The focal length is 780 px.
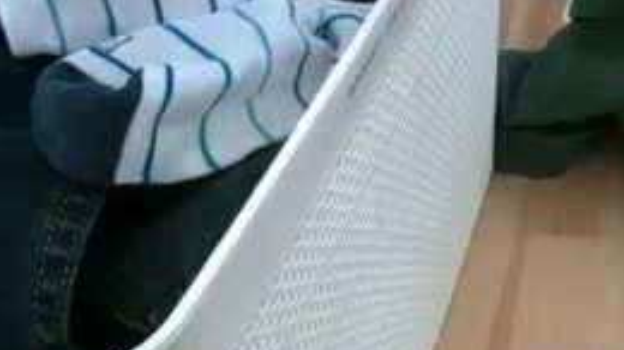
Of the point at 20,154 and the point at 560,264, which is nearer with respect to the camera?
the point at 20,154

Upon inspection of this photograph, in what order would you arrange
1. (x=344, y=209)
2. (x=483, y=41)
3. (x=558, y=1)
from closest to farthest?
1. (x=344, y=209)
2. (x=483, y=41)
3. (x=558, y=1)

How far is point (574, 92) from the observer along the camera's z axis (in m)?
0.457

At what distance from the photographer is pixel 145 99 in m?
0.254

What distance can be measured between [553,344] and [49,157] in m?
0.260

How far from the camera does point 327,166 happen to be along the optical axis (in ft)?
0.723

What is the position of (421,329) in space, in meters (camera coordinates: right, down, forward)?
(0.052, 0.075, 0.371)

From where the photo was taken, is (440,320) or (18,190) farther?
(440,320)

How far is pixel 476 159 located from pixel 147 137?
0.743 feet

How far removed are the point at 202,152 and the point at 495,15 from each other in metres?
0.219

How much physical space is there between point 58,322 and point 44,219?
0.032 m

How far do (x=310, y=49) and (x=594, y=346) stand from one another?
0.223m

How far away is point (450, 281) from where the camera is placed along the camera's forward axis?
420 millimetres

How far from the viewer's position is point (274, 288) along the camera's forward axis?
0.199m

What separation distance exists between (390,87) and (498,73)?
0.253 m

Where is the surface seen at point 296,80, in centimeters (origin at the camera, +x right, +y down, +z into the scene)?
(-0.4, -3.2, 28.5)

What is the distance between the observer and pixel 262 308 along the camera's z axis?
0.194m

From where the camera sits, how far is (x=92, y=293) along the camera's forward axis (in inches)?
10.21

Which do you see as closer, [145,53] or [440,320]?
[145,53]

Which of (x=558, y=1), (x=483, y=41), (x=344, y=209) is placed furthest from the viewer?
(x=558, y=1)

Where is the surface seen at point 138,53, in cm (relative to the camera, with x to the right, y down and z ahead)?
(-5.1, -3.6, 26.7)

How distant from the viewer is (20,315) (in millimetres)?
253

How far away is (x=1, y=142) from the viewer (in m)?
0.275
